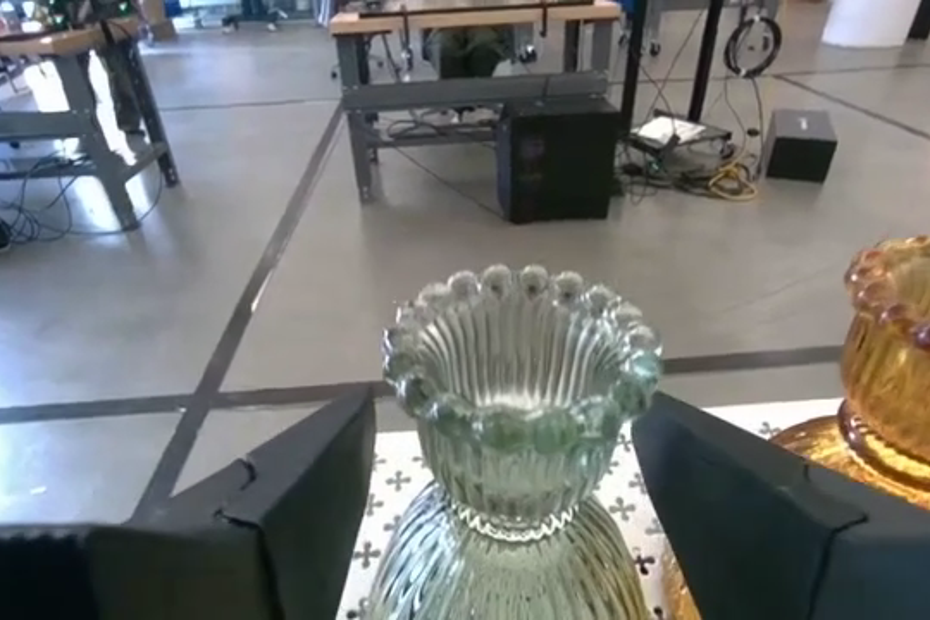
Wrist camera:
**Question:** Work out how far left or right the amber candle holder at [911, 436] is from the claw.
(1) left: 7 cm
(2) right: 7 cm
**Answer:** 2

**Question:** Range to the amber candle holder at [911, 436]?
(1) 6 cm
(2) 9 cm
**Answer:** 2

